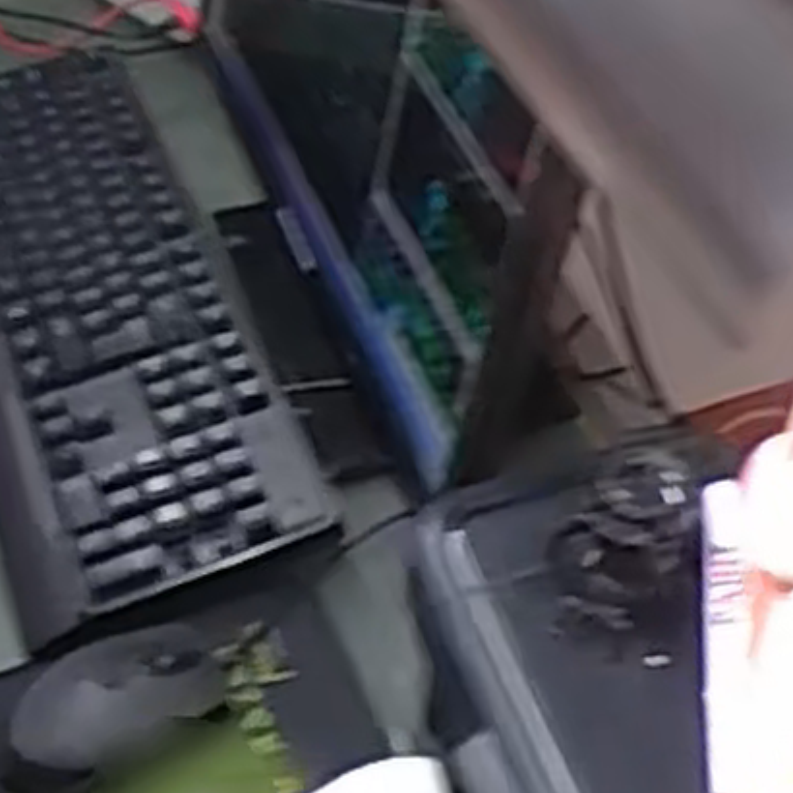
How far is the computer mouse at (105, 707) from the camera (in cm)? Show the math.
Edges: (16, 753), (209, 645)
Real size ≈ 10.1 cm
Size in pixels = √((209 - 16)² + (753 - 645)²) = 221 px
Focal length ≈ 1510 px
Depth = focal length × real size / size in pixels = 1510 × 10.1 / 221 = 69.0 cm
